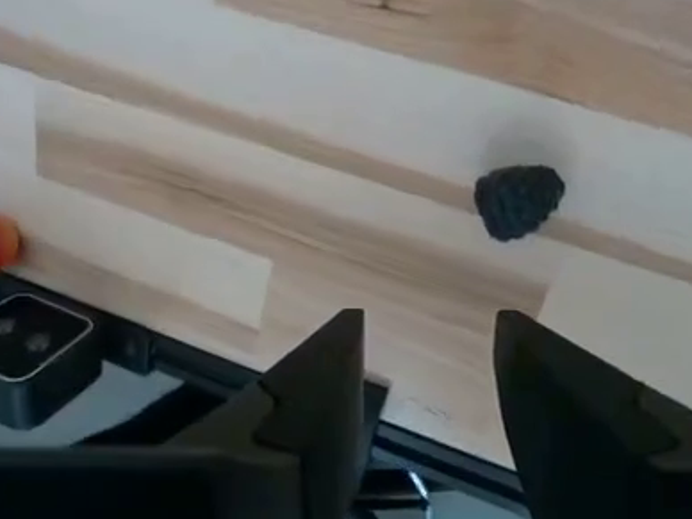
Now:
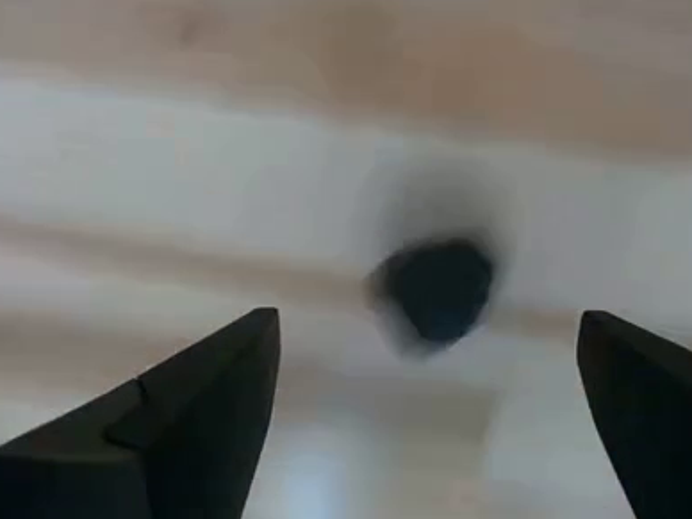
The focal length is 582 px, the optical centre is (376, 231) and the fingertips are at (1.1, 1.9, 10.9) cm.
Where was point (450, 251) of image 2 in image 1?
[529, 174]
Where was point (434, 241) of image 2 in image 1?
[517, 167]
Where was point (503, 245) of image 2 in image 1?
[566, 177]
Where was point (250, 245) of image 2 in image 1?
[393, 154]
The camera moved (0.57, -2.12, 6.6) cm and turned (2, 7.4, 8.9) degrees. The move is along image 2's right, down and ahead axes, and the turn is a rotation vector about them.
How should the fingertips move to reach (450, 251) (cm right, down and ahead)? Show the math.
Same point in image 1: (529, 174)
Lens distortion: small
Corrected for the turn = (529, 174) rotated by (-2, -7.4, -8.9) degrees = (442, 179)
Shift in y = 179 - 251 = -72 px
Pixels from centre = 179 - 231 = -52 px
Depth = (focal length * move down - pixels from centre * move ahead) / shift = (582 * (-2.12) - (-52) * 6.6) / (-72) = (-1233.84 - (-343.2)) / (-72) = -890.64 / (-72) = 12.4 cm
Right of the camera = (x - centre x) * depth / focal length = (450 - 376) * 12.4 / 582 = 1.6 cm
Down from the camera = (y - centre y) * depth / focal length = (251 - 231) * 12.4 / 582 = 0.4 cm
From the fingertips = (right, down, depth) - fingertips = (1.6, 0.4, 12.4) - (1.1, 1.9, 10.9) = (0.5, -1.5, 1.5) cm
Is that point where the fingertips would close? no
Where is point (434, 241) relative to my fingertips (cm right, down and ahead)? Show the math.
Same point in image 1: (517, 167)
Lens distortion: small
Corrected for the turn = (517, 167) rotated by (-2, -7.4, -8.9) degrees = (430, 174)
Shift in y = 174 - 241 = -67 px
Pixels from centre = 174 - 231 = -57 px
Depth = (focal length * move down - pixels from centre * move ahead) / shift = (582 * (-2.12) - (-57) * 6.6) / (-67) = (-1233.84 - (-376.2)) / (-67) = -857.64 / (-67) = 12.8 cm
Right of the camera = (x - centre x) * depth / focal length = (434 - 376) * 12.8 / 582 = 1.3 cm
Down from the camera = (y - centre y) * depth / focal length = (241 - 231) * 12.8 / 582 = 0.2 cm
From the fingertips = (right, down, depth) - fingertips = (1.3, 0.2, 12.8) - (1.1, 1.9, 10.9) = (0.2, -1.7, 1.9) cm
Is that point where the fingertips would close? no
